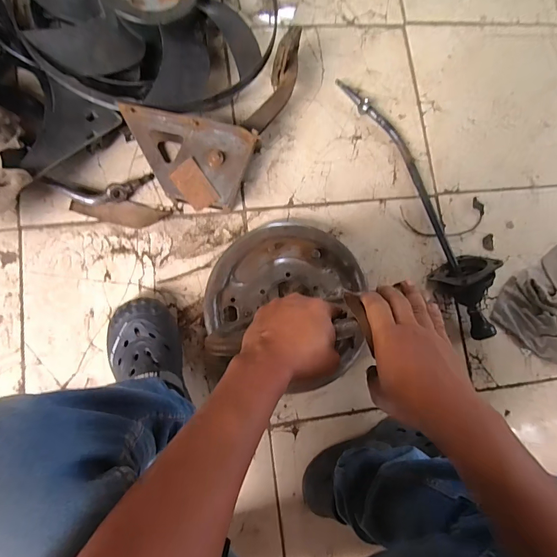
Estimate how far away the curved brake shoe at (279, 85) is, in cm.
66.9
